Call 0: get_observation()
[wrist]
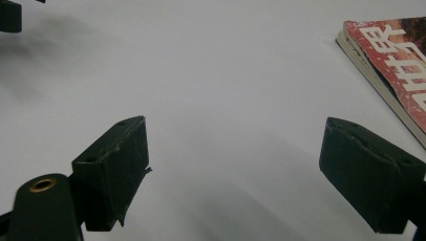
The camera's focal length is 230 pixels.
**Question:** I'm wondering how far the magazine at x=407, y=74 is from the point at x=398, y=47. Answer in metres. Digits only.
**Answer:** 0.04

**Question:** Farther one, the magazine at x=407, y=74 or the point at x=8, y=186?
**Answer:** magazine at x=407, y=74

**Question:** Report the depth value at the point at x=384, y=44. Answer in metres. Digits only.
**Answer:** 0.20

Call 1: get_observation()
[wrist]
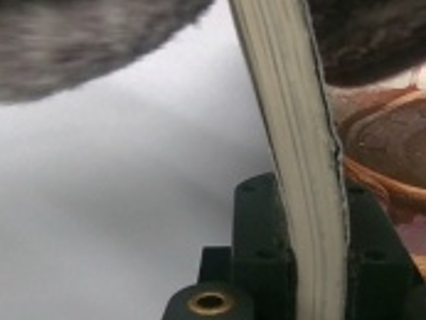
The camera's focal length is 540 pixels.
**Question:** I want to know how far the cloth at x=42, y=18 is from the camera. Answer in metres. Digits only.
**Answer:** 0.11

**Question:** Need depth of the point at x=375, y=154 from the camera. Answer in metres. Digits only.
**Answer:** 0.21

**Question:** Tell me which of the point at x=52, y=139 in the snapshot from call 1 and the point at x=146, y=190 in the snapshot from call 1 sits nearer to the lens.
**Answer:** point at x=146, y=190 in the snapshot from call 1

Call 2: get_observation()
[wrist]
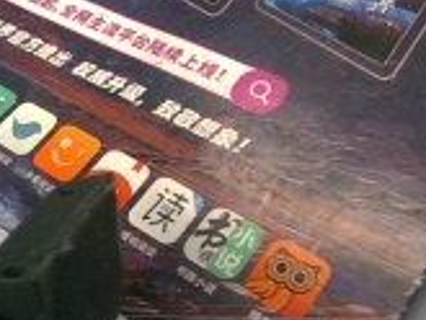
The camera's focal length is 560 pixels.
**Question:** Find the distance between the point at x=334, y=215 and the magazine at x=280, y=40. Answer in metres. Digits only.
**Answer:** 0.05

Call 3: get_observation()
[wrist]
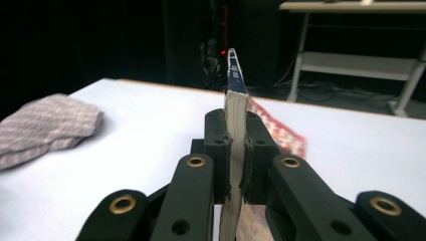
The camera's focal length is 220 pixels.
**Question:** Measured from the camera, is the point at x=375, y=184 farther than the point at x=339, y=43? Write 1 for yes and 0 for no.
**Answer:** 0

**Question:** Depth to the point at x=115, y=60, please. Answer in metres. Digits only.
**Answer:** 1.36

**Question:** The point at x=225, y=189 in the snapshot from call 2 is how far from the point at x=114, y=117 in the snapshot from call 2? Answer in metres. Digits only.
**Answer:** 0.03

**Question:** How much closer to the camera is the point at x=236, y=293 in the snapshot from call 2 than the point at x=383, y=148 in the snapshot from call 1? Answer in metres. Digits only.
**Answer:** 0.11

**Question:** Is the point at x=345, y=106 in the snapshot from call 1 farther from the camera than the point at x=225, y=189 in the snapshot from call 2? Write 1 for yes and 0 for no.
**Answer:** 1

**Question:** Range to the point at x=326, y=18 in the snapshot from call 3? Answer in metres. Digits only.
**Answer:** 1.63

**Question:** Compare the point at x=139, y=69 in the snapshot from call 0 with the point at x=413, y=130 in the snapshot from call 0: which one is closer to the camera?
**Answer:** point at x=413, y=130 in the snapshot from call 0

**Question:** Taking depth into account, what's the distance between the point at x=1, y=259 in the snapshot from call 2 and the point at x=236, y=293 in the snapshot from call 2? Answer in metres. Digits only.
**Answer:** 0.05

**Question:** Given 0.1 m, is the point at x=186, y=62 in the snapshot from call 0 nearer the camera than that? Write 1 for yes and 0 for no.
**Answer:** 0

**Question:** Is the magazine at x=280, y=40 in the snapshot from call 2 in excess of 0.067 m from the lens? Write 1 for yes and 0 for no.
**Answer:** 1

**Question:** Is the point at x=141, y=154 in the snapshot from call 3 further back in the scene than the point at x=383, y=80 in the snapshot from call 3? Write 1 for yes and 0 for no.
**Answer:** 0

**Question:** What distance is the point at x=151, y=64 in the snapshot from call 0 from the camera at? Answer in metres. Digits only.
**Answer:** 0.22

